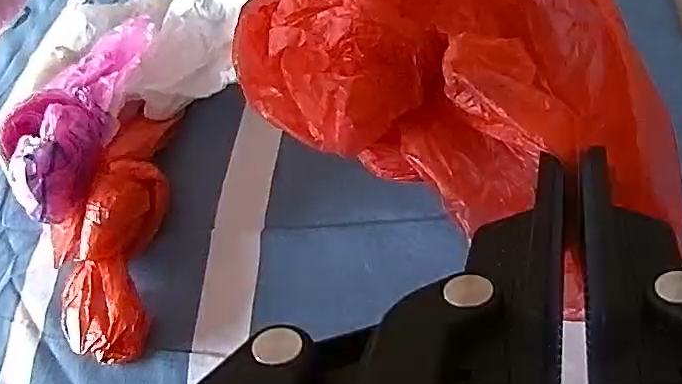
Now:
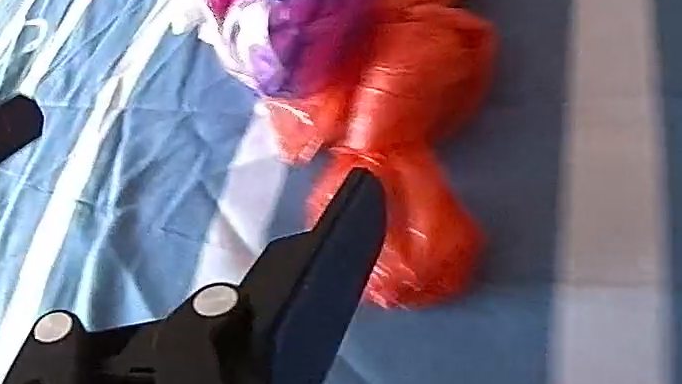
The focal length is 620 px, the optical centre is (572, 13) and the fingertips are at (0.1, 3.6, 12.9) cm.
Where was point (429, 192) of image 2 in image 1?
[117, 291]
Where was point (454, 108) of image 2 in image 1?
[138, 235]
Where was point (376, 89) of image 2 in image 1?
[89, 220]
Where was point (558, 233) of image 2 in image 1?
[196, 321]
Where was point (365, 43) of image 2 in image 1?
[87, 187]
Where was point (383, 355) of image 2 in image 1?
out of view
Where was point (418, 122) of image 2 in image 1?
[113, 244]
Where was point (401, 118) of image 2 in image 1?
[102, 241]
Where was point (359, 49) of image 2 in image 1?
[84, 191]
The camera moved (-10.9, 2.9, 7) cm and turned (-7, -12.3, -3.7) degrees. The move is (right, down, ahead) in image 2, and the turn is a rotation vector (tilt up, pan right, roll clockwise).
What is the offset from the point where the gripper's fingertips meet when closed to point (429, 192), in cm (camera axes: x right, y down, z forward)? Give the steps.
Same point in image 1: (117, 291)
Lens distortion: too large to triangulate
Depth ≈ 15.9 cm
Right of the camera ≈ -3.9 cm
Down from the camera ≈ 4.8 cm
From the fingertips = (right, down, depth) − fingertips = (-3.9, 4.8, 15.9) − (0.1, 3.6, 12.9) = (-4.0, 1.2, 3.0) cm
Between the fingers? no
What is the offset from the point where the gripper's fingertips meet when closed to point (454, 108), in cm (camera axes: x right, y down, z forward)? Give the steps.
Same point in image 1: (138, 235)
Lens distortion: too large to triangulate
Depth ≈ 18.5 cm
Right of the camera = (x − centre x) × depth / focal length = (454 − 572) × 18.5 / 620 = -3.5 cm
Down from the camera = (y − centre y) × depth / focal length = (108 − 13) × 18.5 / 620 = 2.8 cm
From the fingertips = (right, down, depth) − fingertips = (-3.5, 2.8, 18.5) − (0.1, 3.6, 12.9) = (-3.6, -0.8, 5.6) cm
Between the fingers? no
